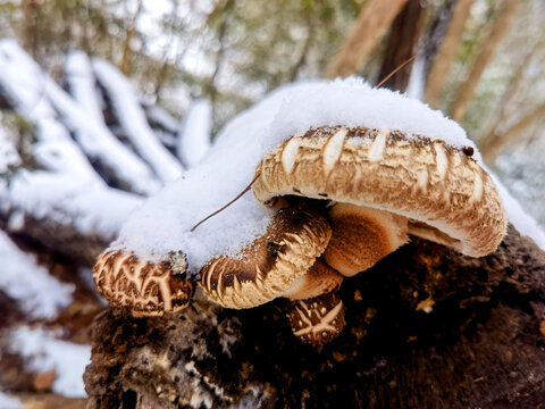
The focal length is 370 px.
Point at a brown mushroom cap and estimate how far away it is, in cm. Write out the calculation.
Pixel: (391, 181)
Opposite edges: (268, 153), (504, 213)
Span in pixels = √((504 - 268)² + (213 - 153)²) = 244 px
True span ≈ 7.7 cm
Distance from the camera = focal length × true span / span in pixels = 370 × 7.7 / 244 = 11.7 cm
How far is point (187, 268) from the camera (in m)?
0.158
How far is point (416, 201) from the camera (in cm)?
11.6
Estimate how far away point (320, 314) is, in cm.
16.7
